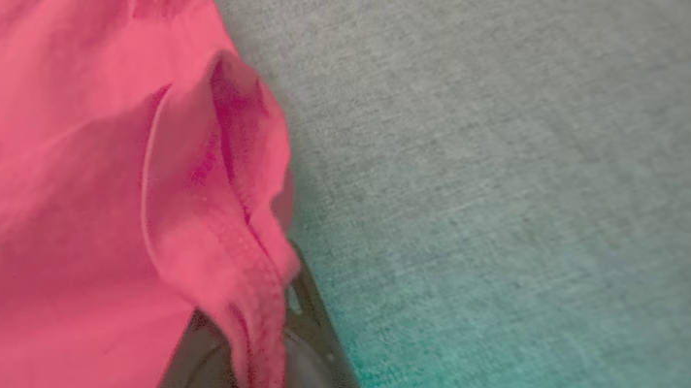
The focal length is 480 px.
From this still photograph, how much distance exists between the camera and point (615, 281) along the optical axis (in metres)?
0.111

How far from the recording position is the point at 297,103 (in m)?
0.138

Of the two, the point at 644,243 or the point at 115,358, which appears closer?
the point at 115,358

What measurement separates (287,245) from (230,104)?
0.146 ft

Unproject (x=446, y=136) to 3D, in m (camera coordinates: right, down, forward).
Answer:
(0.025, -0.015, 0.130)

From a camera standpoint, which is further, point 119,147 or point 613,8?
point 613,8

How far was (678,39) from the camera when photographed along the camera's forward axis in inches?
5.61

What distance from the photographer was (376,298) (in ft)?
0.361

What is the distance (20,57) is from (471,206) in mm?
144

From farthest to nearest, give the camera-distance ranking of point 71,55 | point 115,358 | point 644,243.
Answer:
point 71,55
point 644,243
point 115,358

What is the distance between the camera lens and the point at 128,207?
0.338 ft

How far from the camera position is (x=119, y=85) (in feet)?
0.441

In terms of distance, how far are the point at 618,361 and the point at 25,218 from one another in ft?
0.424

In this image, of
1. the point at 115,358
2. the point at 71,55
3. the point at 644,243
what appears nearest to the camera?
the point at 115,358

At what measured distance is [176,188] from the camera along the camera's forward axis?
10.0 centimetres

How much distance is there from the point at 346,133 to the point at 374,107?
0.011 m

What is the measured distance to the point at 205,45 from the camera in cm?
13.4

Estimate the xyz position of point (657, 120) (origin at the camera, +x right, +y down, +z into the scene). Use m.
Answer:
(0.074, -0.017, 0.130)

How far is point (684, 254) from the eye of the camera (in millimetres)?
113

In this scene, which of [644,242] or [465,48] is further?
[465,48]

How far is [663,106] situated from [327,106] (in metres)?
0.082

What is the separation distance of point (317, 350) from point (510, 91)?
3.71 inches

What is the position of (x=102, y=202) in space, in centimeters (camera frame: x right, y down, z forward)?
(-5.5, 0.2, 10.2)
